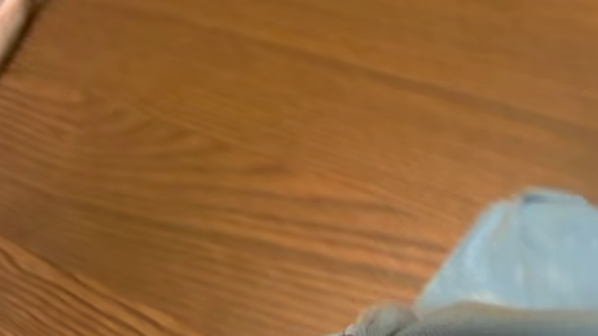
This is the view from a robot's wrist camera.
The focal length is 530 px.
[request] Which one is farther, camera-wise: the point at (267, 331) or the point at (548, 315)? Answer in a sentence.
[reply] The point at (267, 331) is farther.
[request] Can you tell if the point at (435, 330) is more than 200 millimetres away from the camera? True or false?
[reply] True.
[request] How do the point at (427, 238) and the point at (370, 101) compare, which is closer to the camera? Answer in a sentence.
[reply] The point at (427, 238) is in front.
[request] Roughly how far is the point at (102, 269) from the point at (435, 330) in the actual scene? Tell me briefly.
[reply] roughly 223 millimetres
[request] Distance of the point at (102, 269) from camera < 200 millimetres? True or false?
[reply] False.
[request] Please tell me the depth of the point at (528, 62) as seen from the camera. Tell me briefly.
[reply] Close to 343 millimetres.
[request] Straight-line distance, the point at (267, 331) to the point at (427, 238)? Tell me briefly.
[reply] Roughly 111 millimetres.
